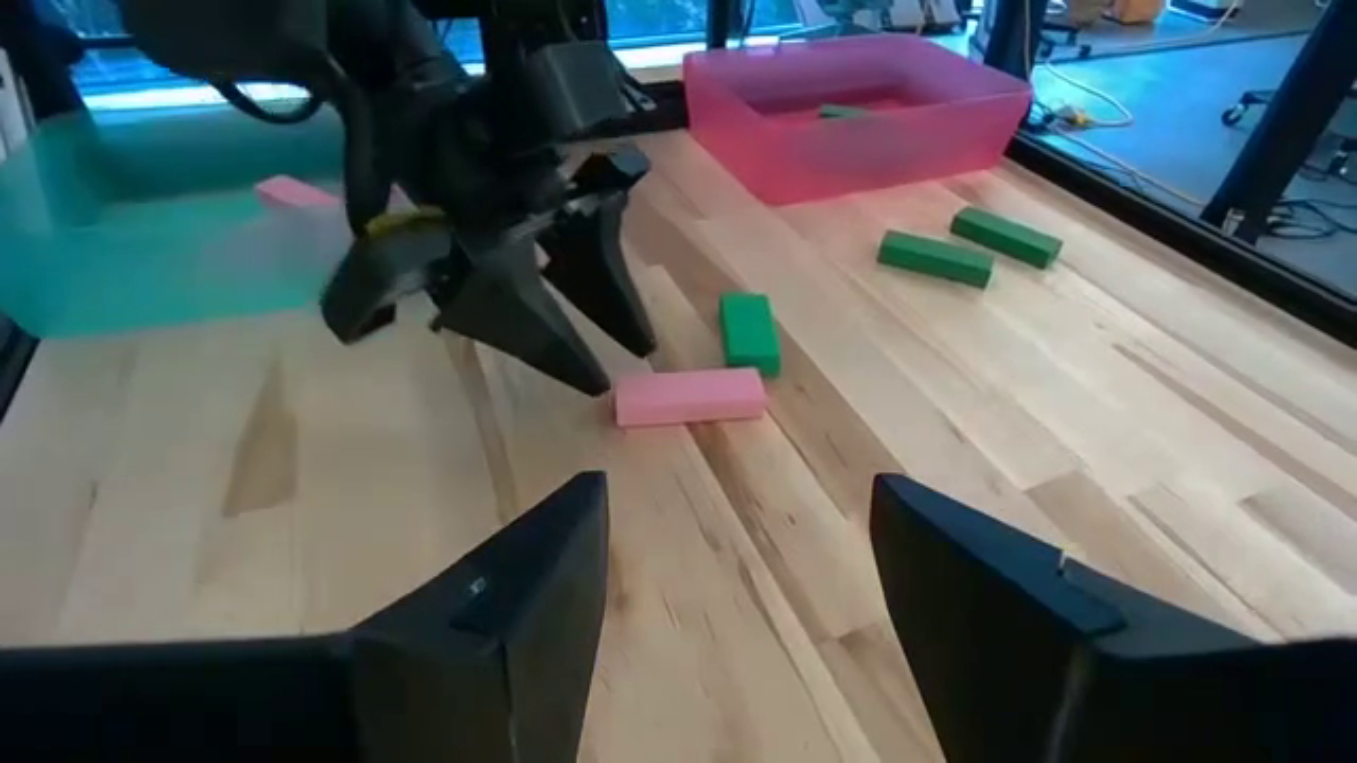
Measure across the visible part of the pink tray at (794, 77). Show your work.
Physical size: about 28.4 cm
Edges: (692, 133), (1029, 98)
Size in the image = sqrt((1029 - 692)^2 + (133 - 98)^2) = 339 px
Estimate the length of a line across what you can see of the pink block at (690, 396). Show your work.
Physical size: about 7.5 cm
Edges: (615, 402), (763, 392)
Size in the image = sqrt((763 - 615)^2 + (402 - 392)^2) = 148 px
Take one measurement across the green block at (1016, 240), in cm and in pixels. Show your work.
Physical size: about 7.5 cm
Edges: (954, 217), (1055, 255)
Size in the image = sqrt((1055 - 954)^2 + (255 - 217)^2) = 108 px
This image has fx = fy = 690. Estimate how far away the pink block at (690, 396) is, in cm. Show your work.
Distance = focal length * physical size / size in the image = 690 * 7.5 / 148 = 35.0 cm
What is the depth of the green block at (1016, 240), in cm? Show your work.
Distance = focal length * physical size / size in the image = 690 * 7.5 / 108 = 47.9 cm
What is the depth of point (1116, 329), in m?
0.427
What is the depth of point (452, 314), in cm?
28.9
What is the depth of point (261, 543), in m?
0.289
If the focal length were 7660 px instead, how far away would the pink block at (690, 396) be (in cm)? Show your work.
Distance = focal length * physical size / size in the image = 7660 * 7.5 / 148 = 388.2 cm
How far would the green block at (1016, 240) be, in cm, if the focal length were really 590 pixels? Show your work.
Distance = focal length * physical size / size in the image = 590 * 7.5 / 108 = 41.0 cm
